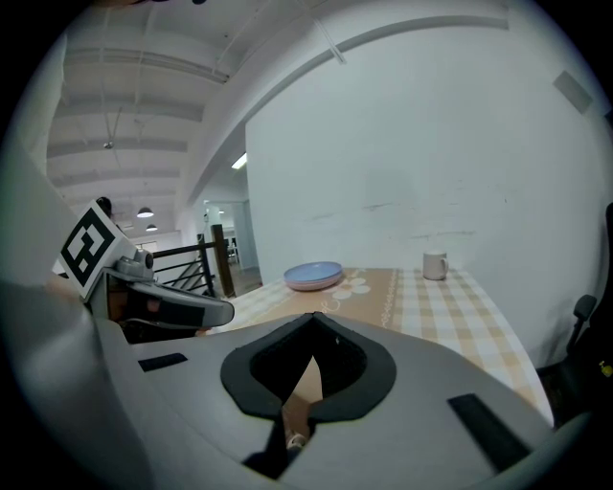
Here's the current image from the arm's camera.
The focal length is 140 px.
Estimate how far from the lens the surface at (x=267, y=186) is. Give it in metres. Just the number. 1.014
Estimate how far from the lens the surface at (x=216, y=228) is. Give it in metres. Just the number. 1.945
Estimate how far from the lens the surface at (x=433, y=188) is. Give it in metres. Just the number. 0.457
